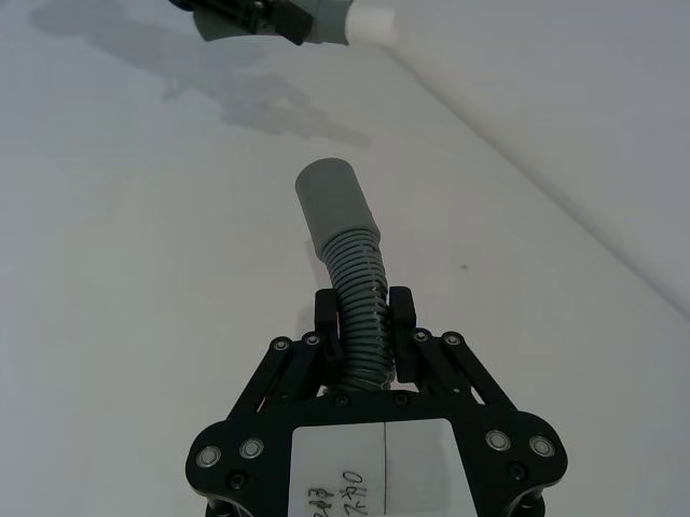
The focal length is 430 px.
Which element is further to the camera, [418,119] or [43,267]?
[418,119]

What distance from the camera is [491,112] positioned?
16.15 inches

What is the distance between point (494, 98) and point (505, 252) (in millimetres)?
167

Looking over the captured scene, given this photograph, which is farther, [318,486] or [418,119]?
[418,119]

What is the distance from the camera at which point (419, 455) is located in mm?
101

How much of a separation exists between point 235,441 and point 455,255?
0.802 ft

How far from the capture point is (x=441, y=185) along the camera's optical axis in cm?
36.6

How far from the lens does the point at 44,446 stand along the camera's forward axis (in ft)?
0.687

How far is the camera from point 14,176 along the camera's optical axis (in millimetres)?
309

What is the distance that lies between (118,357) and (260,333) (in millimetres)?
81

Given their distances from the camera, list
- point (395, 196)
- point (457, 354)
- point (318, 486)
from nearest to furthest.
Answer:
point (318, 486), point (457, 354), point (395, 196)

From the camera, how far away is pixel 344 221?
0.175m

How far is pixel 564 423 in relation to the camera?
254mm

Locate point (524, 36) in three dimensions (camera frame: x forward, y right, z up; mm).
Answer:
(357, 151, 189)

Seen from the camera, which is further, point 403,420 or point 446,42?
point 446,42

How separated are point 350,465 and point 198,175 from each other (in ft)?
0.940

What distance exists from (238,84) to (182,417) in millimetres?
317

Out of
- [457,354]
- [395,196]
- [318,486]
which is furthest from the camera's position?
[395,196]

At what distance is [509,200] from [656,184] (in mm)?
112

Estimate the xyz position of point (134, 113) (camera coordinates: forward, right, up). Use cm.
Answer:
(36.7, -18.6, 12.7)

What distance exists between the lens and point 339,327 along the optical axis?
0.160 metres

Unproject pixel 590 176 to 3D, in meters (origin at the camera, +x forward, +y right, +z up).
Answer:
(0.371, 0.215, 0.073)

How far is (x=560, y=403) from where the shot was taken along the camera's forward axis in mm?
260
